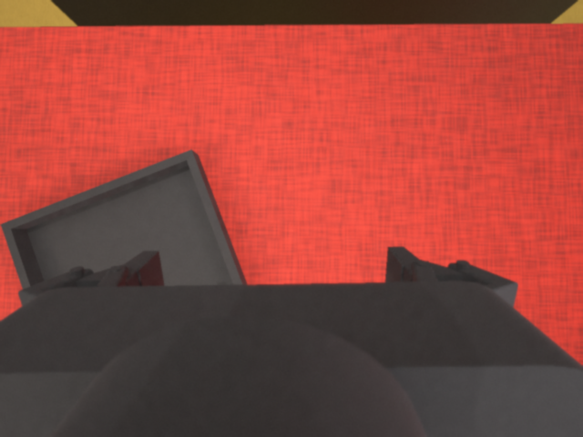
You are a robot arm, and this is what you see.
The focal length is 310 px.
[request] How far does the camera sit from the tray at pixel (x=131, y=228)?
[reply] Approximately 0.250 m.
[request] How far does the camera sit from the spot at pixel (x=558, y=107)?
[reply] Approximately 0.251 m.
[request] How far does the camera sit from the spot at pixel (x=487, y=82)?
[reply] Approximately 0.253 m.
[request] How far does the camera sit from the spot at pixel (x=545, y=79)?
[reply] Approximately 0.252 m.
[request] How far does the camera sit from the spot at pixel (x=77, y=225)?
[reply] Approximately 0.251 m.
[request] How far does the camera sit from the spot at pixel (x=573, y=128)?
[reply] Approximately 0.250 m.
